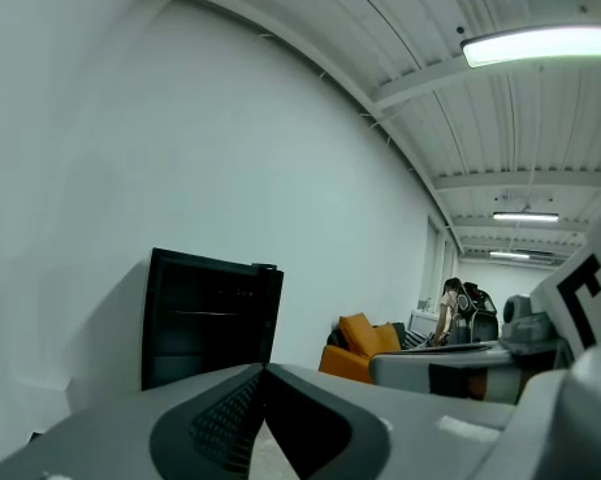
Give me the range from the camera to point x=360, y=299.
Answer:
1752 millimetres
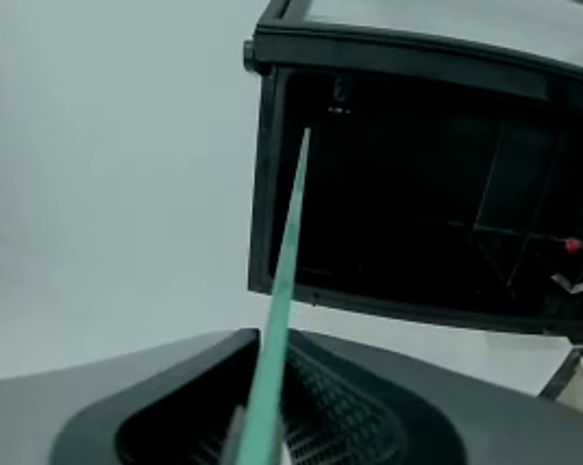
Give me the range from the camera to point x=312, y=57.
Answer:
330 millimetres
